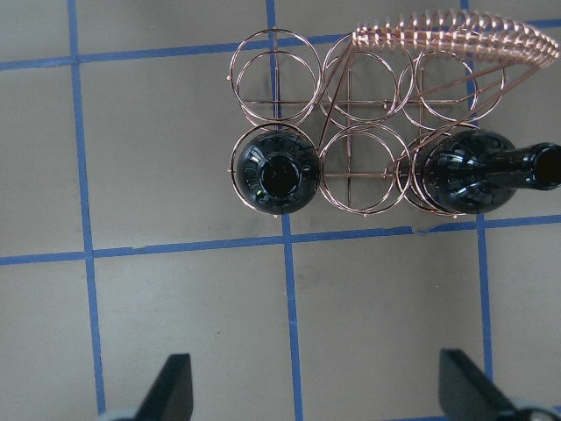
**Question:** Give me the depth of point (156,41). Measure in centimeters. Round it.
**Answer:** 49

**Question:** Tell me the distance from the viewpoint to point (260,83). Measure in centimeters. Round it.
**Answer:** 49

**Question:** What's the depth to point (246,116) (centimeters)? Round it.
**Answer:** 48

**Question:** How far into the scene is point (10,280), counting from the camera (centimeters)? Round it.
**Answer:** 50

